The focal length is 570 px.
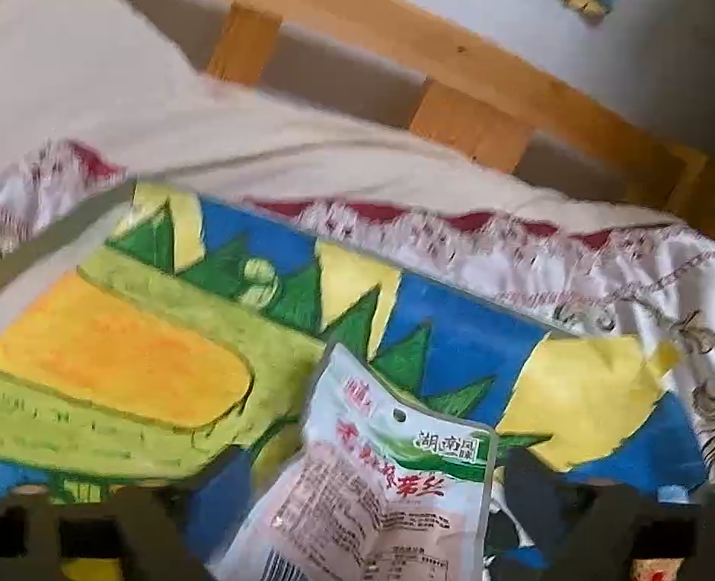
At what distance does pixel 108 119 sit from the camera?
1.125 feet

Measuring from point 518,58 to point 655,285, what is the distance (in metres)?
0.241

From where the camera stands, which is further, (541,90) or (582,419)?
(541,90)

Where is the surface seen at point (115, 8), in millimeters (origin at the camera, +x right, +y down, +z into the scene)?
(-186, -217, 366)

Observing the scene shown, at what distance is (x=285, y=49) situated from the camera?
446mm

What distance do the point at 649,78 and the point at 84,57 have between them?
583mm

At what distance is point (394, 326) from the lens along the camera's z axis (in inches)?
12.55

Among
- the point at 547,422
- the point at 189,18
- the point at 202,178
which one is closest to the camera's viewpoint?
the point at 547,422

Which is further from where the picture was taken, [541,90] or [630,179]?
[630,179]

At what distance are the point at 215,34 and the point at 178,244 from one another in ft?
0.721

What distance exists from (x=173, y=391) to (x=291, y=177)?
199 mm

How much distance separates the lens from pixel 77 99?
1.101 ft

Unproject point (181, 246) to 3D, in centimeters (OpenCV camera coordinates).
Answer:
(-10.1, -2.6, 31.3)

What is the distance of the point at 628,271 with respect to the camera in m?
0.430

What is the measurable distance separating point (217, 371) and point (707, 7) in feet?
2.206

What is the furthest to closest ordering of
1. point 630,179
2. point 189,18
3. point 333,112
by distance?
point 630,179
point 333,112
point 189,18

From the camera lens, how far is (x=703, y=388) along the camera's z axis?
0.340m

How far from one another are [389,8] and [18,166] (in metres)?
0.319

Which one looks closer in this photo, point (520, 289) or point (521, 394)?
point (521, 394)

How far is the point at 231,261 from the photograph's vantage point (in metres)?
0.316

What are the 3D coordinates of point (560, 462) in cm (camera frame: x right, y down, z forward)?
(10.6, 9.0, 27.3)

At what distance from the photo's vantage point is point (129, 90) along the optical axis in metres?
0.358

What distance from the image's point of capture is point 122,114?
0.350m
